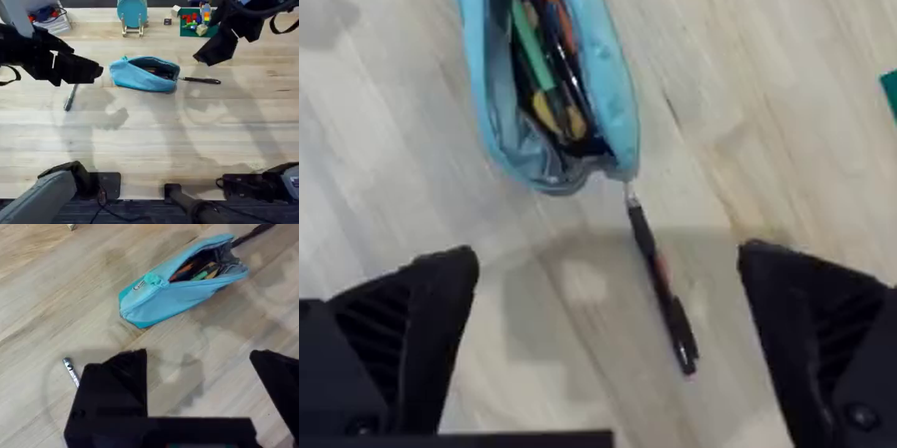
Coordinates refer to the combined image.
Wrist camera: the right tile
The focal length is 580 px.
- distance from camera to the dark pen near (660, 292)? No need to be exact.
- 41cm.
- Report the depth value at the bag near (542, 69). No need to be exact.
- 37cm.
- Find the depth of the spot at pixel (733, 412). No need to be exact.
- 42cm.
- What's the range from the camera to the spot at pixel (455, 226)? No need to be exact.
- 41cm.
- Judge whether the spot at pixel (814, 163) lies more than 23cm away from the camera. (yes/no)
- Yes.
